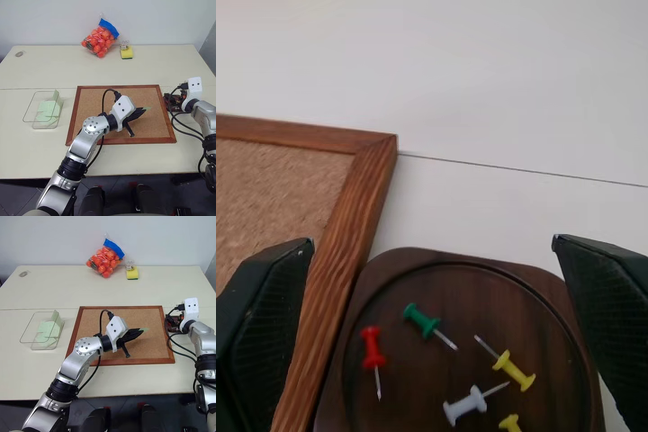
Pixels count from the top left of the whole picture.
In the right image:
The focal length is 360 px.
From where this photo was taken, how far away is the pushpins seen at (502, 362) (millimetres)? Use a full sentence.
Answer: Looking through the camera, the pushpins seen at (502, 362) is about 129 mm away.
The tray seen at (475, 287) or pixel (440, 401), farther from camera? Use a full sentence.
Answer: Seen from the camera, of the tray seen at (475, 287) and pixel (440, 401) the further one is the tray seen at (475, 287).
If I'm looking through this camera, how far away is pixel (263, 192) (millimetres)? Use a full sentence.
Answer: The range from the camera to pixel (263, 192) is 166 mm.
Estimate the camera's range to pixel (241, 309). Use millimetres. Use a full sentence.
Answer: Pixel (241, 309) sits 60 mm from the camera.
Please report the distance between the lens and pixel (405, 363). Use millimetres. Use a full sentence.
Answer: Relative to the camera, pixel (405, 363) sits at a depth of 126 mm.
